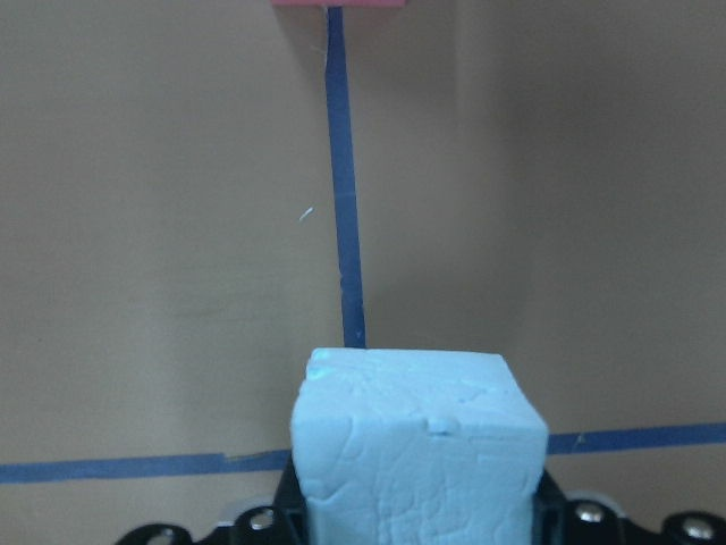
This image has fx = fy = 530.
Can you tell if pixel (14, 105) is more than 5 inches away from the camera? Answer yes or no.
Yes
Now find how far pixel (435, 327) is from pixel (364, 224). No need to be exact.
6 centimeters
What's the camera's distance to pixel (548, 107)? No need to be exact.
23 centimeters
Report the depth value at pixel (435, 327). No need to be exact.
24 centimeters
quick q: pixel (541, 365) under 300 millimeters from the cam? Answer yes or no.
Yes
